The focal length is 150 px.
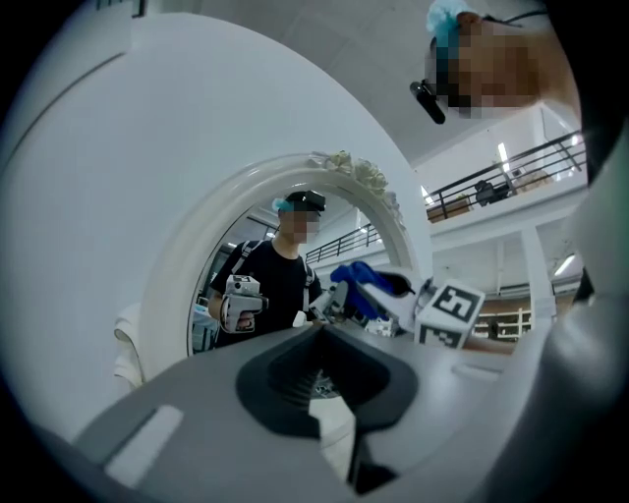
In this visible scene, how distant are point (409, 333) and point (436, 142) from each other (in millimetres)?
4562

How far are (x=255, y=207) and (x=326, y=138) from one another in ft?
0.854

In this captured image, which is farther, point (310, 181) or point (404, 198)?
point (404, 198)

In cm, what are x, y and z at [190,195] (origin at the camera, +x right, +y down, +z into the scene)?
(-16.0, -6.9, 14.2)

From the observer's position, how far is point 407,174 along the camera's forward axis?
0.641 metres

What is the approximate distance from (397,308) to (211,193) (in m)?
0.296

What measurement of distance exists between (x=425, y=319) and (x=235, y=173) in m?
0.302

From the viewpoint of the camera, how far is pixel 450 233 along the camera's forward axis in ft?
6.414

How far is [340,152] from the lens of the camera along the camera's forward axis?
0.272 metres

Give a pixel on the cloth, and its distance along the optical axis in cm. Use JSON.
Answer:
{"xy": [366, 273], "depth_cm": 24.1}

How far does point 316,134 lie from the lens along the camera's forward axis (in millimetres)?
290

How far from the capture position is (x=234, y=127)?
188 millimetres

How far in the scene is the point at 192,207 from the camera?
13.9cm

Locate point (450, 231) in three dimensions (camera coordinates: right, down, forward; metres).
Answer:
(2.146, -0.319, 1.951)

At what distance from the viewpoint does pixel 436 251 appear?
215.8 centimetres

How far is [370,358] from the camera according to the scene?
61 mm

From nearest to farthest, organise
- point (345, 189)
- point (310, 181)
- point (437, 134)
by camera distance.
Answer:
point (310, 181) → point (345, 189) → point (437, 134)

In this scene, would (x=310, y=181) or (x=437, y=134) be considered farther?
(x=437, y=134)

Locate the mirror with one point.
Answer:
(264, 294)
